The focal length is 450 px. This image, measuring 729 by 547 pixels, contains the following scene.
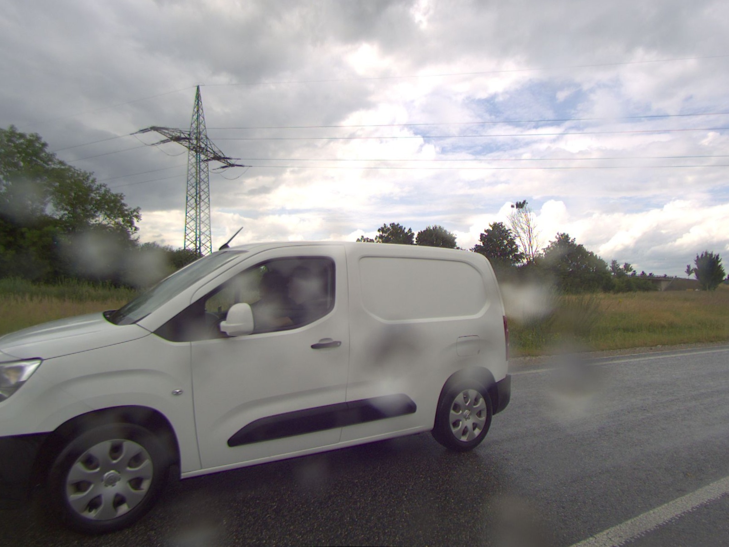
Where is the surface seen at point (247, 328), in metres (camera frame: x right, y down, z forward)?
(-0.80, 0.36, 3.02)

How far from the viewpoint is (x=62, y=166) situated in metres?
35.4

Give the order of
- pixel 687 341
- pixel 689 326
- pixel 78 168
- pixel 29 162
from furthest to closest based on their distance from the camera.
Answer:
pixel 78 168 > pixel 29 162 > pixel 689 326 > pixel 687 341

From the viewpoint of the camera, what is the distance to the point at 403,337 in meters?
3.61

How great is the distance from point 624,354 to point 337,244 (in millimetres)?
8221

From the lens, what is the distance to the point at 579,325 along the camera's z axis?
1479cm

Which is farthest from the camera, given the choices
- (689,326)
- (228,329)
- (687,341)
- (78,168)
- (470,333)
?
(78,168)

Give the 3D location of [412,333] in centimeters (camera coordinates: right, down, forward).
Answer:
(39, 48, 367)

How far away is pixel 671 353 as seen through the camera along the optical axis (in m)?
9.64

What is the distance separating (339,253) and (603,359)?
738cm

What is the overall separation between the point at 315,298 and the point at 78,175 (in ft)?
151

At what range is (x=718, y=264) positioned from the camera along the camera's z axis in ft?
214

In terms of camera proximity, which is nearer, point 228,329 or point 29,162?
point 228,329

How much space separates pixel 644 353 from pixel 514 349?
715cm

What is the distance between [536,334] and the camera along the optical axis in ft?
14.6

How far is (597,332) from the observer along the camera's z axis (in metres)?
14.2

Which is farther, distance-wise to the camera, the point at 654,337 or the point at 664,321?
the point at 664,321

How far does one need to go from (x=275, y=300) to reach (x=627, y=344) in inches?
431

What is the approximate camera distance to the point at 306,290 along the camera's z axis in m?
3.27

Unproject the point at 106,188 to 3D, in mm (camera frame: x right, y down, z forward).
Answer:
(-24889, -7835, 42883)

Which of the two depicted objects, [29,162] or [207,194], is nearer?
[29,162]

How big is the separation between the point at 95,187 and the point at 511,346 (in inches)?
1802

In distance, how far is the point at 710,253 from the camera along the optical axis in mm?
57230
